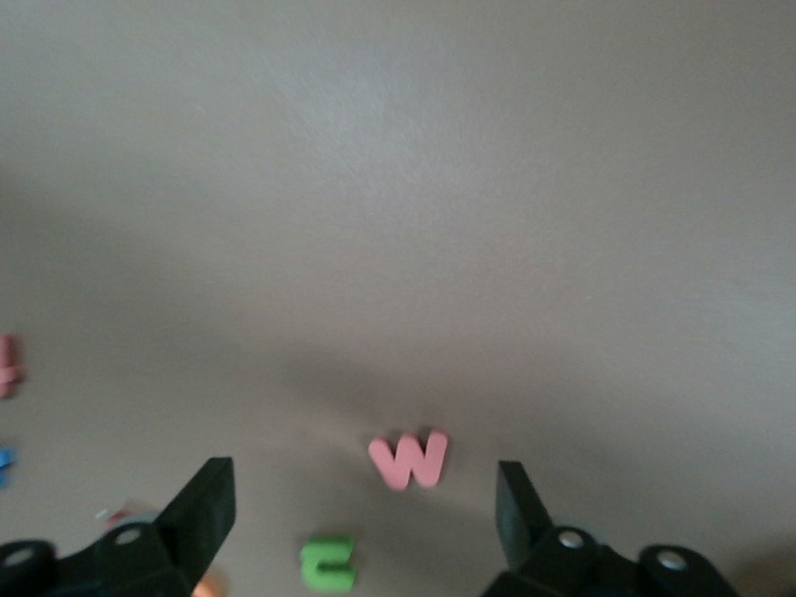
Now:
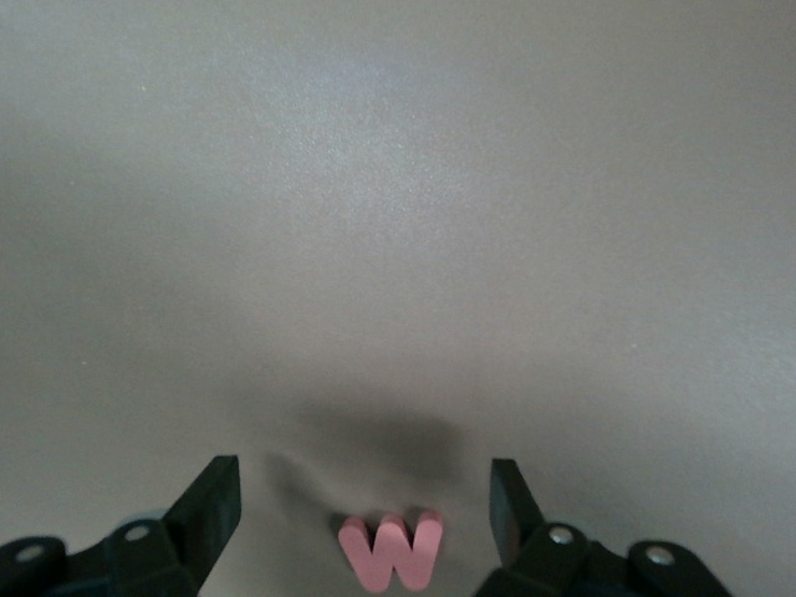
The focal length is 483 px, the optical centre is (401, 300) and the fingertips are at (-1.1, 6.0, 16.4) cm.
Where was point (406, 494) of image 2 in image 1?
[418, 416]
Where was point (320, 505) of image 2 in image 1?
[352, 428]
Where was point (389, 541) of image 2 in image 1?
[407, 451]
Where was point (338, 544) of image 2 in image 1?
[369, 454]
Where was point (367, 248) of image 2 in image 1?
[383, 230]
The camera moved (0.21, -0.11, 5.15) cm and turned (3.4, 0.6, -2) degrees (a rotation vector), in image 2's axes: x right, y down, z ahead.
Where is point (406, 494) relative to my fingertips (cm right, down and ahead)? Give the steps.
Same point in image 1: (418, 416)
Lens distortion: small
With the camera's turn undone = (418, 416) rotated by (-3.4, -0.6, 2) degrees = (409, 447)
Disparity in y = 447 - 494 = -47 px
Pixels from centre = 447 - 300 = 147 px
Depth = (focal length * move down - pixels from centre * move ahead) / disparity = (483 * (-0.11) - 147 * 5.15) / (-47) = (-53.13 - 757.05) / (-47) = -810.18 / (-47) = 17.2 cm
Right of the camera = (x - centre x) * depth / focal length = (406 - 401) * 17.2 / 483 = 0.2 cm
Down from the camera = (y - centre y) * depth / focal length = (494 - 300) * 17.2 / 483 = 6.9 cm
From the fingertips = (right, down, depth) - fingertips = (0.2, 6.9, 17.2) - (-1.1, 6.0, 16.4) = (1.3, 0.9, 0.8) cm
Between the fingers? maybe
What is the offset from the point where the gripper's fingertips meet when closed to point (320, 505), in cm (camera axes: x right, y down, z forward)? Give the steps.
Same point in image 1: (352, 428)
Lens distortion: small
With the camera's turn undone = (352, 428) rotated by (-3.4, -0.6, 2) degrees = (341, 457)
Disparity in y = 457 - 505 = -48 px
Pixels from centre = 457 - 300 = 157 px
Depth = (focal length * move down - pixels from centre * move ahead) / disparity = (483 * (-0.11) - 157 * 5.15) / (-48) = (-53.13 - 808.55) / (-48) = -861.68 / (-48) = 18.0 cm
Right of the camera = (x - centre x) * depth / focal length = (320 - 401) * 18.0 / 483 = -3.0 cm
Down from the camera = (y - centre y) * depth / focal length = (505 - 300) * 18.0 / 483 = 7.6 cm
From the fingertips = (right, down, depth) - fingertips = (-3.0, 7.6, 18.0) - (-1.1, 6.0, 16.4) = (-1.9, 1.6, 1.6) cm
Between the fingers? no
